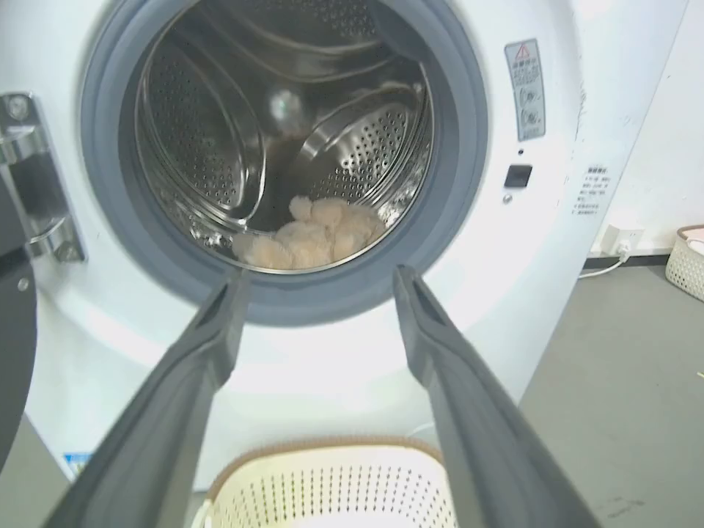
Input: Looking at this photo, what's the depth of the cream basket at x=336, y=477 in millimetres?
Output: 471
Input: i need the depth for the spot at pixel x=96, y=317
Report lengths in millimetres.
Output: 333
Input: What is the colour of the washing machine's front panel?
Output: The front panel of the washing machine is white.
Input: Depth of the beige plush laundry at x=306, y=235 from the viewer in millimetres?
Output: 535
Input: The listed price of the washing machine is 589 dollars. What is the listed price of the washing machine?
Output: The listed price of the washing machine is 589 dollars.
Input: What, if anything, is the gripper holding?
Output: The gripper is not holding anything.
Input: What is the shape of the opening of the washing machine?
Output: The opening of the washing machine is round.
